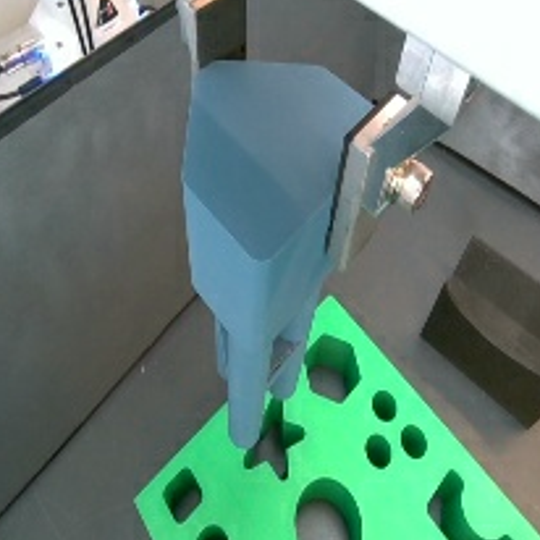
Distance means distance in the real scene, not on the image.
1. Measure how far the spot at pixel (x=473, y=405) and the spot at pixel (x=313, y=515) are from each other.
roughly 0.186 m
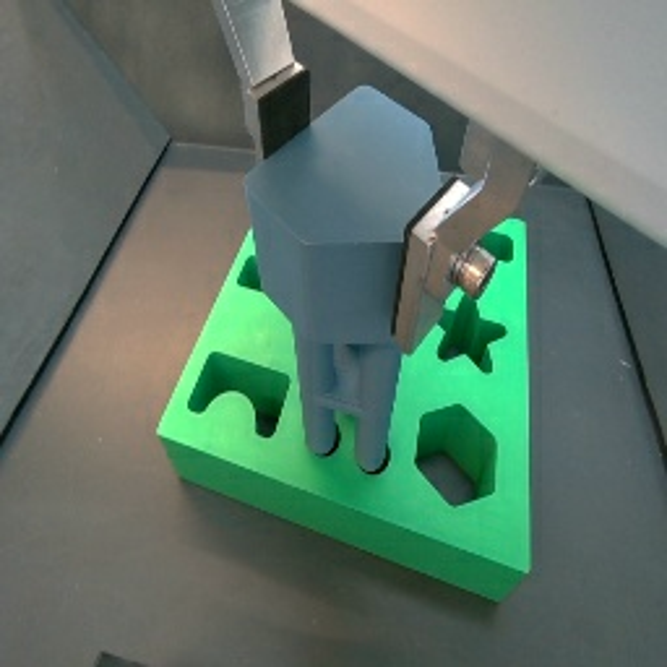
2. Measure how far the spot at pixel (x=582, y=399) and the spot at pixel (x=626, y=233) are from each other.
roughly 0.154 m
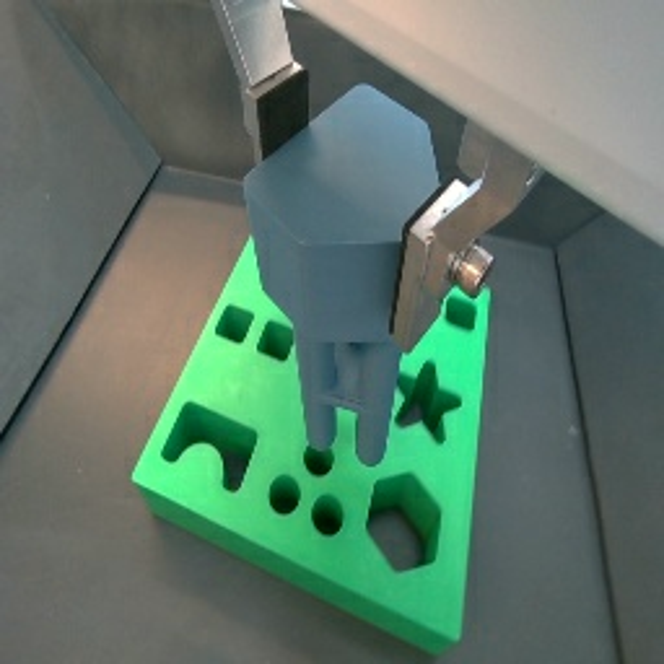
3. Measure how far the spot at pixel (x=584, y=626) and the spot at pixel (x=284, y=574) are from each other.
roughly 0.221 m
